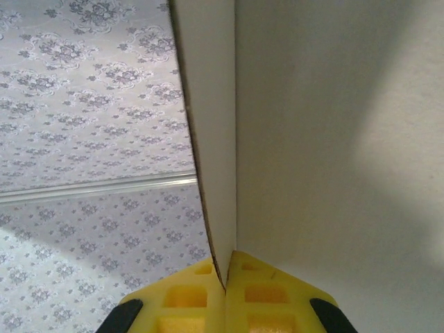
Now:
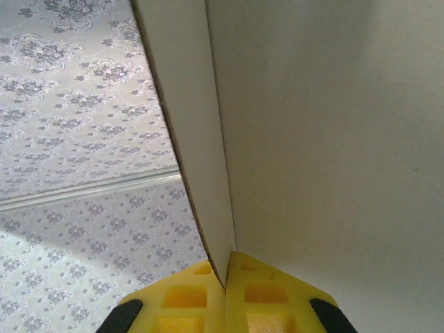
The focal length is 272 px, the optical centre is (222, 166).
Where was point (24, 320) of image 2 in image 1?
[4, 318]
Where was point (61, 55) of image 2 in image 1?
[77, 55]
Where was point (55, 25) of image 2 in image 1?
[76, 26]
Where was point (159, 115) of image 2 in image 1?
[163, 120]
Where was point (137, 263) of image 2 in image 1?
[126, 266]
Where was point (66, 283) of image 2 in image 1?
[52, 282]
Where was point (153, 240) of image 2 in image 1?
[144, 244]
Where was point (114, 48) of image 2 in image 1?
[128, 52]
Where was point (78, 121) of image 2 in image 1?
[83, 120]
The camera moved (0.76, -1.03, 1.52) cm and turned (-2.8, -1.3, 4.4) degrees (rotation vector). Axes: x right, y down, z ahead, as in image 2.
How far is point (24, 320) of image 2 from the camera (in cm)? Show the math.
In image 1: (4, 318)
Lens distortion: small
With the camera's turn undone = (4, 318) rotated by (2.8, 1.3, -4.4) degrees = (31, 314)
Shift in x = 31 - 24 = 7 px, too small to triangulate
Depth ~ 75.9 cm
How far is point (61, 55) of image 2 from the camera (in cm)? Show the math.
In image 1: (77, 55)
Lens distortion: small
With the camera's turn undone = (77, 55) rotated by (2.8, 1.3, -4.4) degrees = (73, 52)
Shift in x = 73 - 61 = 12 px
Pixels from centre = 73 - 222 = -149 px
Depth = (focal length * move right - pixels from centre * move ahead) / shift = (272 * 0.76 - (-149) * 1.52) / 12 = (206.72 - (-226.48)) / 12 = 433.2 / 12 = 36.1 cm
